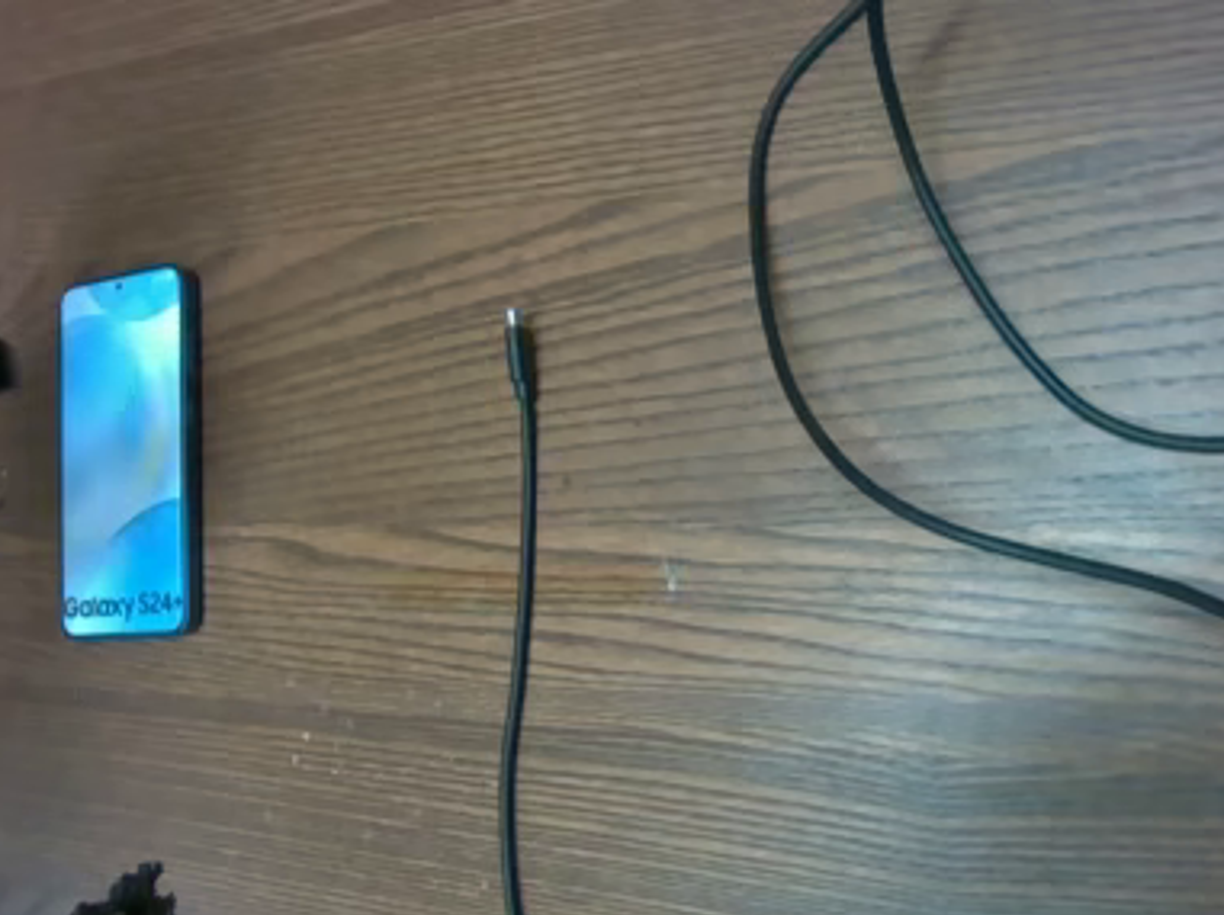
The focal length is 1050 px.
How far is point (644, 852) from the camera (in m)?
0.364
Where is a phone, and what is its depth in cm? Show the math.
Pixel: (133, 316)
Opposite edges: (127, 274), (131, 637)
Size in the image = √((131 − 127)² + (637 − 274)²) = 363 px
Actual size ≈ 15.7 cm
Depth = focal length × actual size ÷ size in the image = 1050 × 15.7 ÷ 363 = 45.4 cm
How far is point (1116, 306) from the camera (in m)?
0.316
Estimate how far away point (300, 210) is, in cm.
42.8
